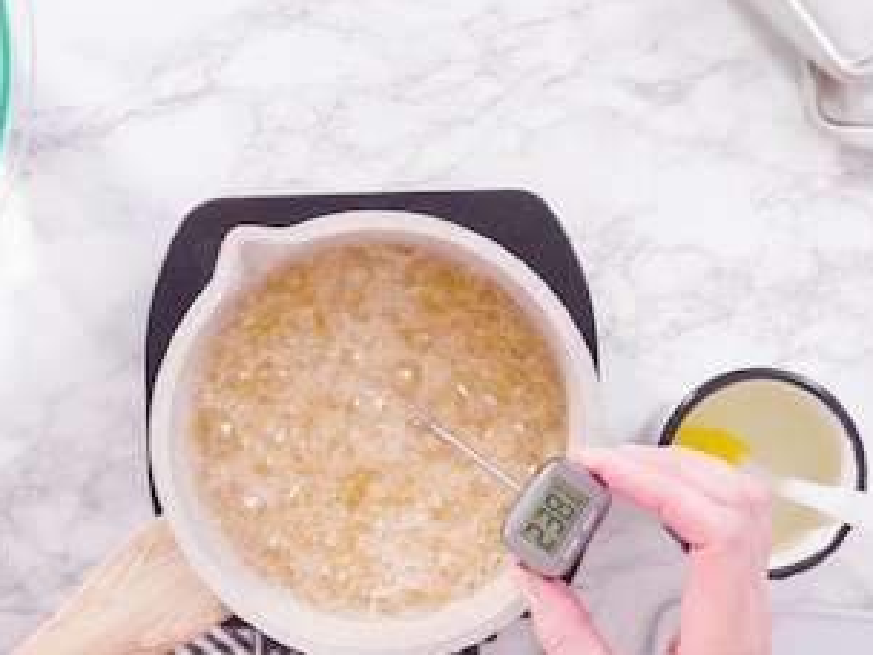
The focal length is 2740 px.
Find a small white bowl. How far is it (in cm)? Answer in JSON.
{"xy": [785, 449], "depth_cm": 116.8}
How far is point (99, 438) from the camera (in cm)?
117.4
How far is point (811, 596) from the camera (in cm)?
119.1
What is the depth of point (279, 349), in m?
1.11
